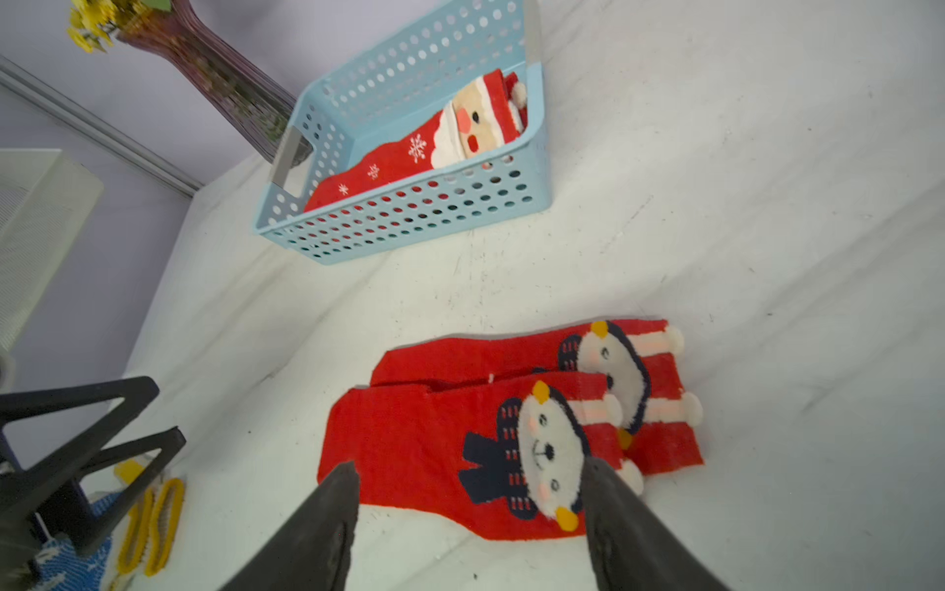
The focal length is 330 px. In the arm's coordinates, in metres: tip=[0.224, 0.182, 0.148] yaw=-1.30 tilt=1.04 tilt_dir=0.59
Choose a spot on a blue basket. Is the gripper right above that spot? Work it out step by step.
Blue basket: at (409, 225)
Spot straight below the gripper: (567, 481)
Error right in the image: about -0.114 m
Error up in the image: about 0.195 m
Image right, in the arm's axes = (cos(yaw), sin(yaw)) = (cos(-1.30), sin(-1.30)) = (0.267, -0.964)
Image up, in the arm's axes = (-sin(yaw), cos(yaw)) = (0.964, 0.267)
Move = error right * image right + error up * image up = -0.114 * (0.267, -0.964) + 0.195 * (0.964, 0.267) = (0.158, 0.162) m
Goal = tip + move = (0.224, 0.182) + (0.158, 0.162) = (0.382, 0.344) m
Length of the move = sqrt(0.158^2 + 0.162^2) = 0.226 m
Lined up (within 0.02 m)? 0.226 >= 0.02, so no
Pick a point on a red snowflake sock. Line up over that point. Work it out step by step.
Red snowflake sock: at (389, 164)
Spot straight below the gripper: (567, 481)
Error right in the image: about -0.130 m
Error up in the image: about 0.259 m
Image right, in the arm's axes = (cos(yaw), sin(yaw)) = (cos(-1.30), sin(-1.30)) = (0.267, -0.964)
Image up, in the arm's axes = (-sin(yaw), cos(yaw)) = (0.964, 0.267)
Move = error right * image right + error up * image up = -0.130 * (0.267, -0.964) + 0.259 * (0.964, 0.267) = (0.215, 0.194) m
Goal = tip + move = (0.224, 0.182) + (0.215, 0.194) = (0.439, 0.376) m
Length of the move = sqrt(0.215^2 + 0.194^2) = 0.290 m
Already lined up (within 0.02 m)? 0.290 >= 0.02, so no
